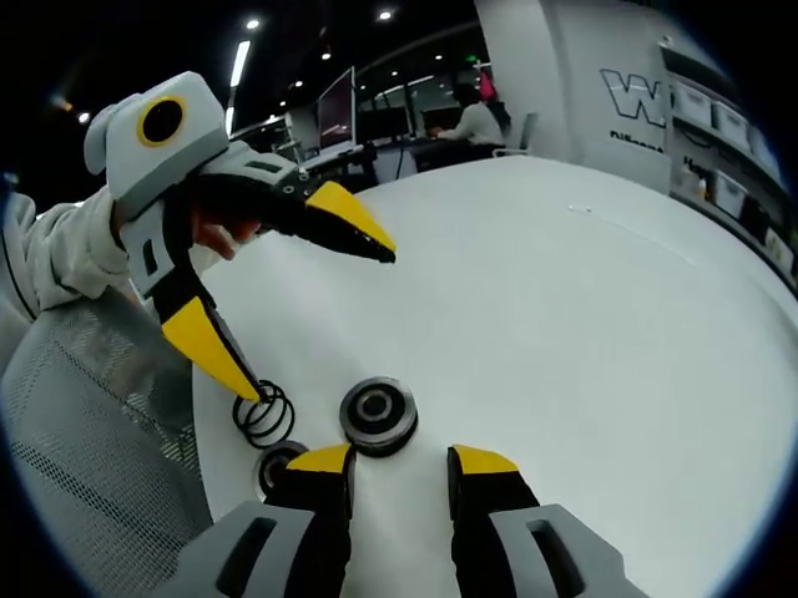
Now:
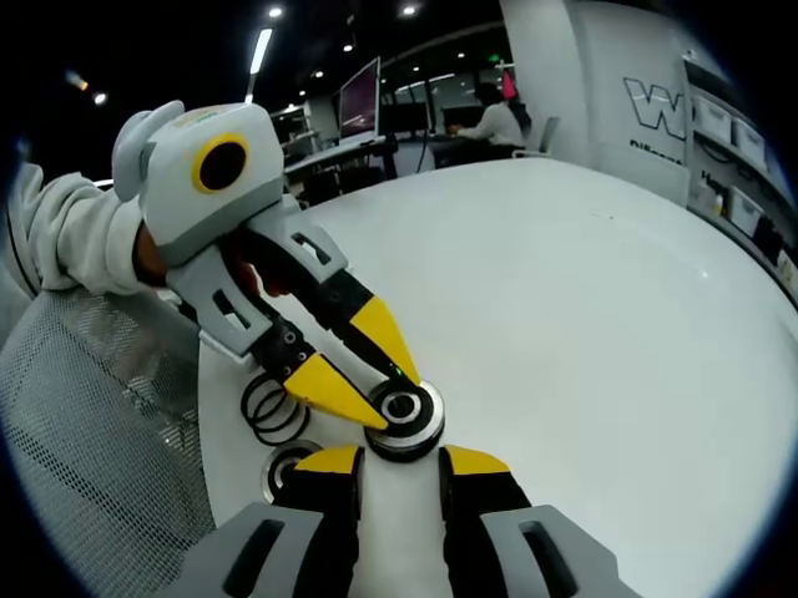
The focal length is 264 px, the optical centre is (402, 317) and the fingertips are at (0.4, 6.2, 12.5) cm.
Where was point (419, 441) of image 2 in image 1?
[392, 436]
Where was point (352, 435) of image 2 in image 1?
[335, 434]
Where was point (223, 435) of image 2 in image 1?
[216, 441]
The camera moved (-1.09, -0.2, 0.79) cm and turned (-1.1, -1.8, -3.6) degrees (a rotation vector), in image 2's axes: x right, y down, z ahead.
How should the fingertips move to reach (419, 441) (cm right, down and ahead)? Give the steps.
Same point in image 1: (392, 436)
Lens distortion: too large to triangulate
Estimated depth: about 11.1 cm
Right of the camera: about 0.8 cm
Down from the camera: about 5.7 cm
Offset = (right, down, depth) - fingertips = (0.8, 5.7, 11.1) - (0.4, 6.2, 12.5) = (0.4, -0.5, -1.4) cm
Between the fingers? yes
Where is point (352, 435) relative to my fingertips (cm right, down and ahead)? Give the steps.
Same point in image 1: (335, 434)
Lens distortion: too large to triangulate
Estimated depth: about 13.5 cm
Right of the camera: about -2.8 cm
Down from the camera: about 6.6 cm
Offset = (right, down, depth) - fingertips = (-2.8, 6.6, 13.5) - (0.4, 6.2, 12.5) = (-3.2, 0.4, 1.0) cm
Between the fingers? maybe
